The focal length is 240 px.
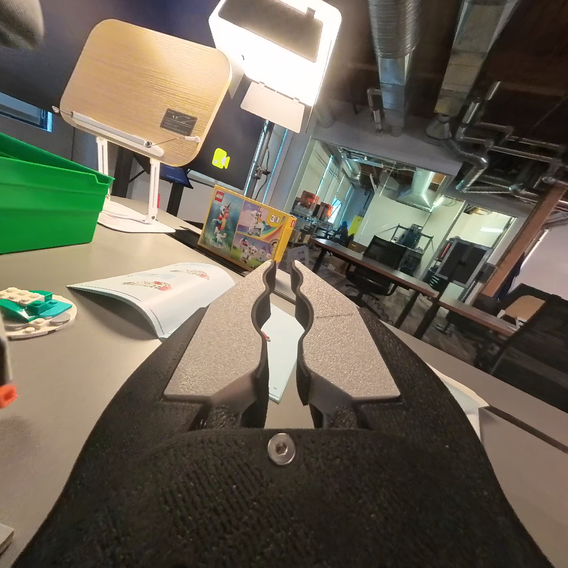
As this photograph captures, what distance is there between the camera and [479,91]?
303.3 cm

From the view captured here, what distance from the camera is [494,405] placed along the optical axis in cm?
35.2

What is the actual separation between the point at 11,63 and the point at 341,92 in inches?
192.28

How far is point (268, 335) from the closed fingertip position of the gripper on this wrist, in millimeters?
168

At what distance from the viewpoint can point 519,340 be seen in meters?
1.494

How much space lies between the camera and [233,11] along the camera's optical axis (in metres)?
0.398

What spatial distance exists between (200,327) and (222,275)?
0.289 meters

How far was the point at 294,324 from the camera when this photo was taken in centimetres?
35.9

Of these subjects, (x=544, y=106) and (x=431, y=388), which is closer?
(x=431, y=388)

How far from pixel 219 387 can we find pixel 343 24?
4.492 meters

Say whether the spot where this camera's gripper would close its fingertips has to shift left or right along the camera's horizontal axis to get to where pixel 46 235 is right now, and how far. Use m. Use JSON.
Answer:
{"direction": "left", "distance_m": 0.288}

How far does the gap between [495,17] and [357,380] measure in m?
3.307

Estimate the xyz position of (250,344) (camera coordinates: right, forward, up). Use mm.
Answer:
(-11, 80, -20)

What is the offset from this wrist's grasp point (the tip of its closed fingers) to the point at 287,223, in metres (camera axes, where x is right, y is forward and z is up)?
(0.008, 0.328, 0.109)

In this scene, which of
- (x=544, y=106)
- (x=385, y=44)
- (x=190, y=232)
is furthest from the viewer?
(x=544, y=106)

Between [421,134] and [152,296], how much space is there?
5496mm

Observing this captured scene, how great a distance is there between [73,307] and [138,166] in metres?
1.877

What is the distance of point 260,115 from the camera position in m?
0.674

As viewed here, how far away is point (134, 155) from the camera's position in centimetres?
147.0

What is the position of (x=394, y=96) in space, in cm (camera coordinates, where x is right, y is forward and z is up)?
(153.6, 330.3, 259.8)

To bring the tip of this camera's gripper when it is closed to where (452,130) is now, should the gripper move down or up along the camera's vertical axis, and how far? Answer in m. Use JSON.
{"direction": "up", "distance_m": 2.449}

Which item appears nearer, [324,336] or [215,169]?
[324,336]

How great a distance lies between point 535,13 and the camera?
2.208m

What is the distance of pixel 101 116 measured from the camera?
0.486 meters

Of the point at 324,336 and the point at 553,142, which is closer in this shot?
the point at 324,336

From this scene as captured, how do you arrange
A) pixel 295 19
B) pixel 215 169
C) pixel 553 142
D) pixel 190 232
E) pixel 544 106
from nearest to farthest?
1. pixel 295 19
2. pixel 190 232
3. pixel 215 169
4. pixel 544 106
5. pixel 553 142

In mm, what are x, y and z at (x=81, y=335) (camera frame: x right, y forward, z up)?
(-167, 197, -42)
